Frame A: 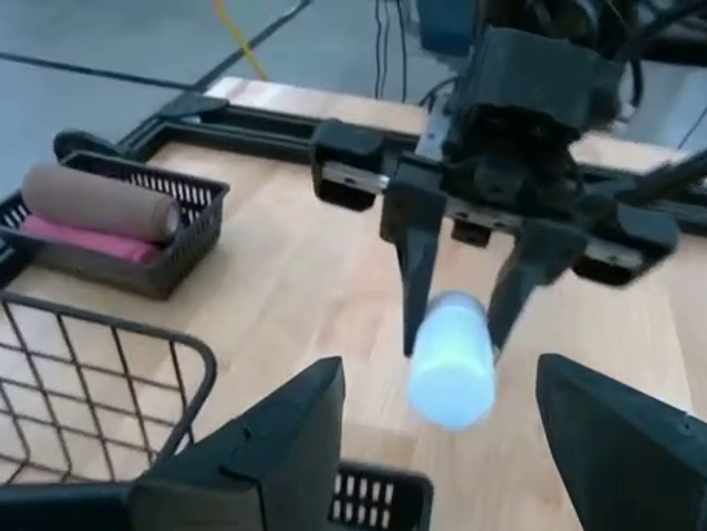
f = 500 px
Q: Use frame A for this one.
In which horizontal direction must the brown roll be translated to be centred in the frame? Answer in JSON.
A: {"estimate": "right"}
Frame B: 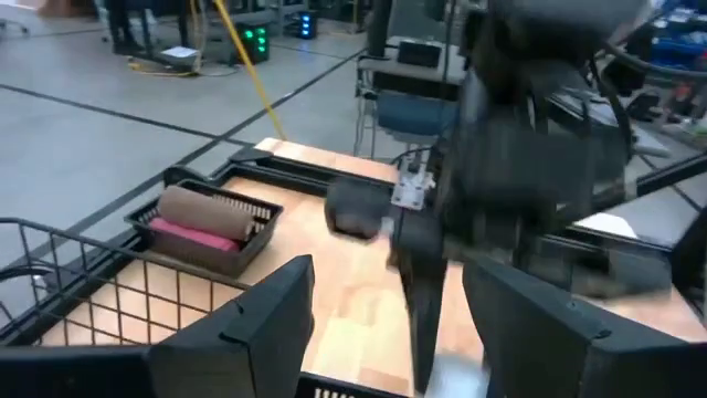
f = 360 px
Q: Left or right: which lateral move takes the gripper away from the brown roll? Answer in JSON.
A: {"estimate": "right"}
